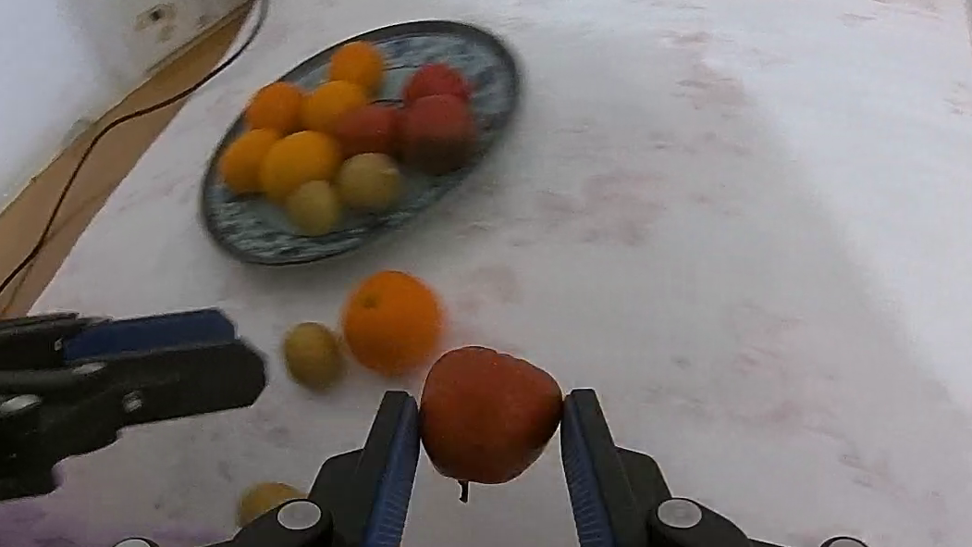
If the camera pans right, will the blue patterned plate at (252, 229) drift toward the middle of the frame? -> no
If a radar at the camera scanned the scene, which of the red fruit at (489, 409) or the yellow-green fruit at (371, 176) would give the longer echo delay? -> the yellow-green fruit
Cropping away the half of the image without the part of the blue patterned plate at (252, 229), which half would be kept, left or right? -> left
